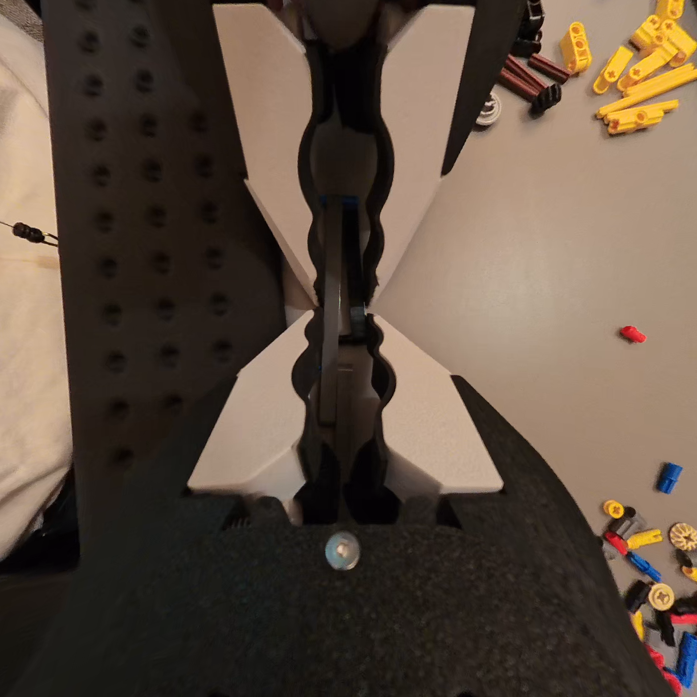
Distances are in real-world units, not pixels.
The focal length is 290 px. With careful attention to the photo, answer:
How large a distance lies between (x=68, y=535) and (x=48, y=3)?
0.303 m

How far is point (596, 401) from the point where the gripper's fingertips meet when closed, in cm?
13.9

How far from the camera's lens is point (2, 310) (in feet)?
0.478

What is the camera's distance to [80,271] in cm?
13.2

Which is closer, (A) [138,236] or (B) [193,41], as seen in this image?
(B) [193,41]

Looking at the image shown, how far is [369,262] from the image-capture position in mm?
131

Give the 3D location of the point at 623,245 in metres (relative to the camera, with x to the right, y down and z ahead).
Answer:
(0.150, -0.056, 0.159)

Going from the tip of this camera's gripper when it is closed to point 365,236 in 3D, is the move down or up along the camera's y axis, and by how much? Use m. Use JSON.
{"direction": "up", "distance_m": 0.045}

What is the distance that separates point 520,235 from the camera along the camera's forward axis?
0.159 m

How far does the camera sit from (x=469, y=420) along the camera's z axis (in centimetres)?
7.9

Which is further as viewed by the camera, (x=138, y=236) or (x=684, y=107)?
(x=684, y=107)

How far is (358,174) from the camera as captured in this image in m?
0.159

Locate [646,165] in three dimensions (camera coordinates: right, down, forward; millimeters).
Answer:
(164, -101, 161)

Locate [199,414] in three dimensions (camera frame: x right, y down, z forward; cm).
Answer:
(-4.1, 1.8, 8.0)

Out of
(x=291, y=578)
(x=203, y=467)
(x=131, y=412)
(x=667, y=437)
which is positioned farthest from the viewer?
(x=667, y=437)

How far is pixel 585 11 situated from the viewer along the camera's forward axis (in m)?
0.164

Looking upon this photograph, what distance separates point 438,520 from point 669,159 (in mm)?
234

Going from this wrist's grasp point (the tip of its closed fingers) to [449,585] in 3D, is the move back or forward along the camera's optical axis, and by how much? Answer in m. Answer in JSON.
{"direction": "back", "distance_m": 0.107}

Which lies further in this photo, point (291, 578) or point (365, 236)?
point (365, 236)

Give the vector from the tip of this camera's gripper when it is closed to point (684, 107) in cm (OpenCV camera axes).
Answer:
(18.8, -11.9, 1.0)

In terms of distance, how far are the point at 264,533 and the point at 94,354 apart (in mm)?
129

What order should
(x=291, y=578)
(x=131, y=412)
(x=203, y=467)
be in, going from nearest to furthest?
(x=291, y=578)
(x=203, y=467)
(x=131, y=412)

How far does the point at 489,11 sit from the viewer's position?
0.078 metres

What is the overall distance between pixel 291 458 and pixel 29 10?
3.610 ft

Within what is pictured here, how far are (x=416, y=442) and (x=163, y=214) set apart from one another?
147mm

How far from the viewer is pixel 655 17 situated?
160 mm

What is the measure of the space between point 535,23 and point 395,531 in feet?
0.778
